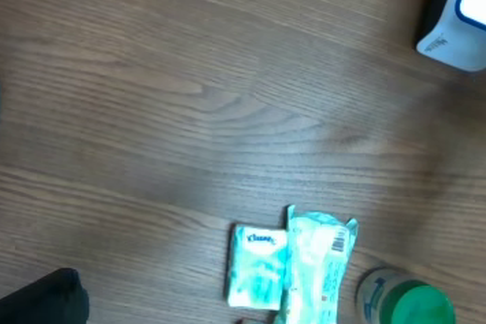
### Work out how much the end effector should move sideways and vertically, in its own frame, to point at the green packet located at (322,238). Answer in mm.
Go 21 millimetres right and 213 millimetres down.

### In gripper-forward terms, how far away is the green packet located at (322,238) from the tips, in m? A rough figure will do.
0.28 metres from the fingertips.

